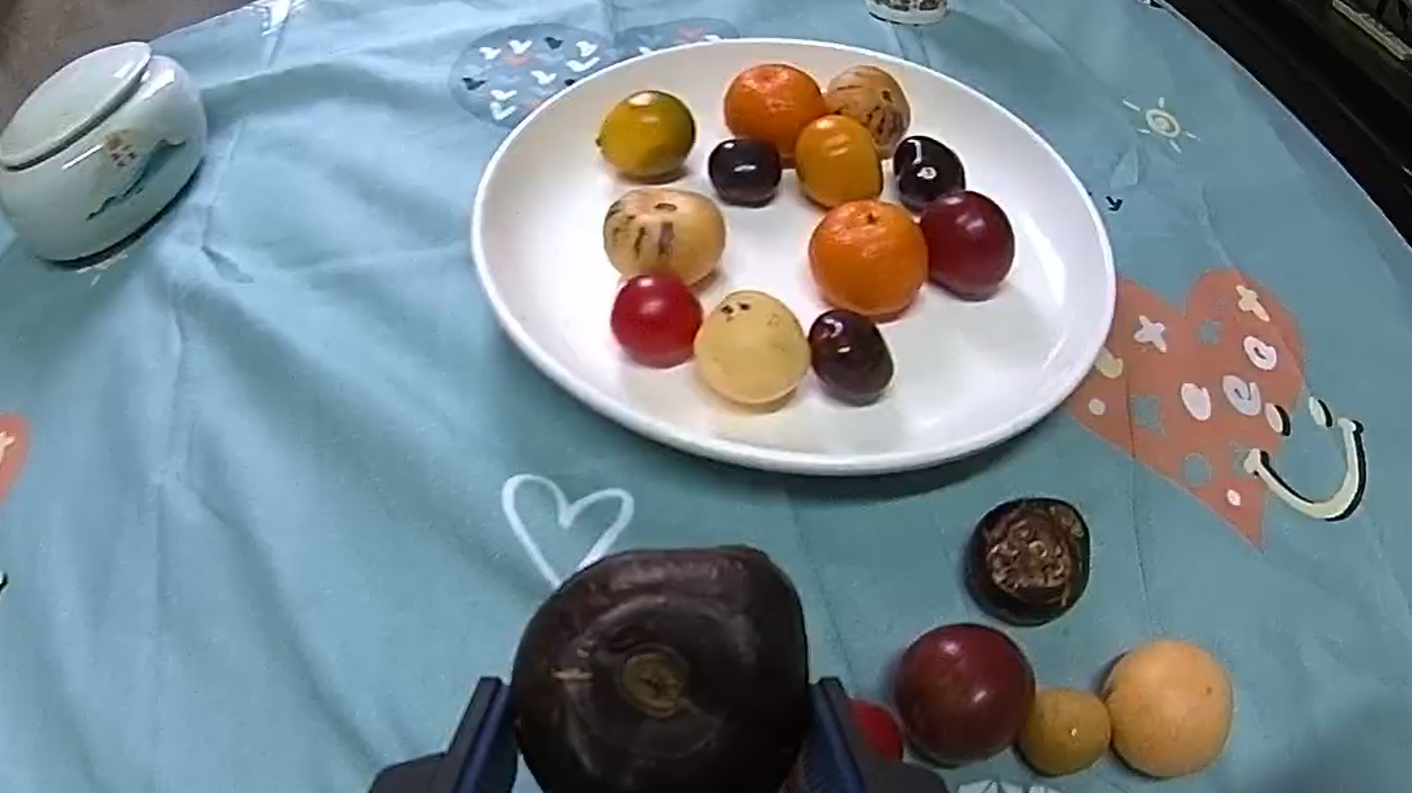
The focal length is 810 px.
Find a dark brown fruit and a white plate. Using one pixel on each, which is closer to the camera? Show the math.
Dark brown fruit: at (658, 678), depth ≈ 11.0 cm
White plate: at (979, 370), depth ≈ 27.8 cm
Comparison: 11.0 < 27.8
Closer: dark brown fruit
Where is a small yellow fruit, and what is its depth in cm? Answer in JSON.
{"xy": [1065, 732], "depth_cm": 19.8}
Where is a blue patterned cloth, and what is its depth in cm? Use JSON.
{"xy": [215, 507], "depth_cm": 27.0}
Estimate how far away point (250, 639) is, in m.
0.243
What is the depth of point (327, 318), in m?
0.312
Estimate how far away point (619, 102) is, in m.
0.318
